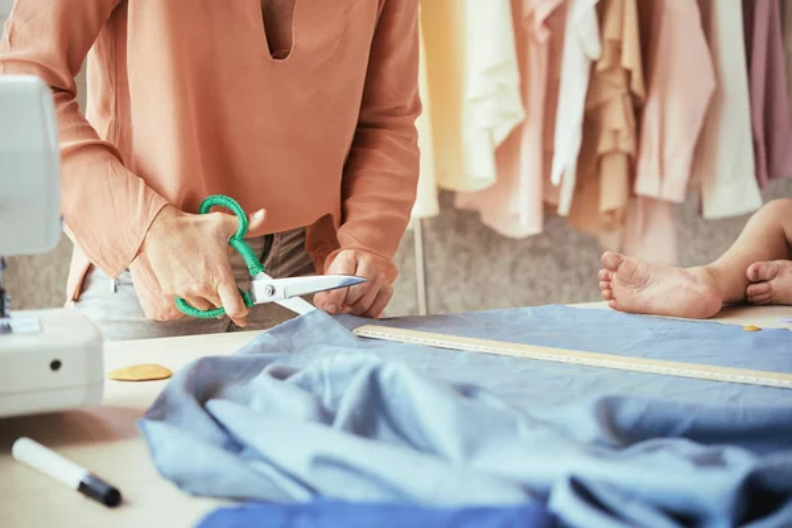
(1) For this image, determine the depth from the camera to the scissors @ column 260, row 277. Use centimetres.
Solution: Around 166.7 centimetres.
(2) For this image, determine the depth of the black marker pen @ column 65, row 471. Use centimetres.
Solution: Around 120.6 centimetres.
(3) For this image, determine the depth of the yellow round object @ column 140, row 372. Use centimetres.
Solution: Around 148.9 centimetres.
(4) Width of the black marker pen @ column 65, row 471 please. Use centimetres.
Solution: 2.1 centimetres or so.
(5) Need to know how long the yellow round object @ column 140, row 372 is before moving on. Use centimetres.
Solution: Looks like 6.9 centimetres.
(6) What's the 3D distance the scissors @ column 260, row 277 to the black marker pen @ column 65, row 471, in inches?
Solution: About 19.9 inches apart.
